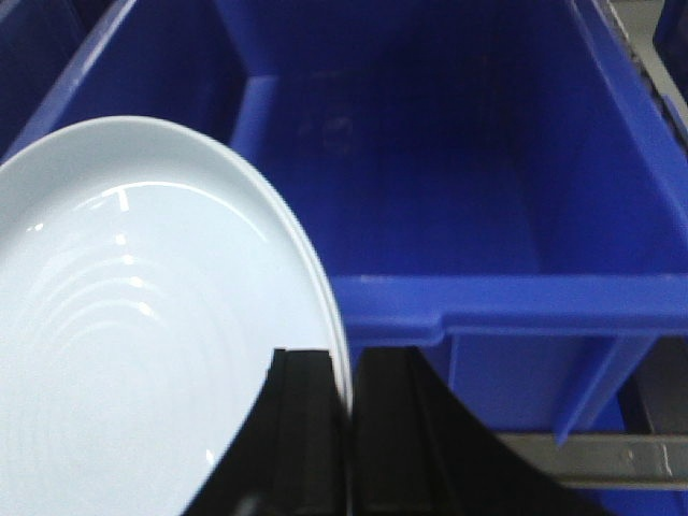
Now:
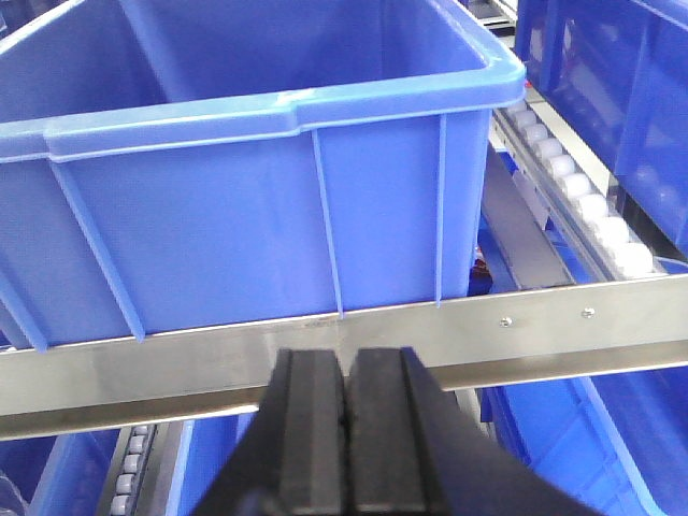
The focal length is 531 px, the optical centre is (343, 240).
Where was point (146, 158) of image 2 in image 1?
hidden
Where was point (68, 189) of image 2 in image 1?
hidden
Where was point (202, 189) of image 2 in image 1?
hidden
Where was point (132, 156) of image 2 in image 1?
hidden
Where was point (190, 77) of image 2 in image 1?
[273, 57]
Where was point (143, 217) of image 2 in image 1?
hidden
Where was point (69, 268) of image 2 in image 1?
hidden
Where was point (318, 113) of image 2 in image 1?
[467, 320]
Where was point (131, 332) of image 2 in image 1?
hidden
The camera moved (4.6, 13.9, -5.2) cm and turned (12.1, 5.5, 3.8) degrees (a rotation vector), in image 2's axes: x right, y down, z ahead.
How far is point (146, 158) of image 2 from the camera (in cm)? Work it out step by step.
Same point in image 1: hidden, so can't triangulate
Estimated depth ~ 28.3 cm
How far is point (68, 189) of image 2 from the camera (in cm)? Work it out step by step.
Same point in image 1: hidden, so can't triangulate
Estimated depth ~ 28.7 cm
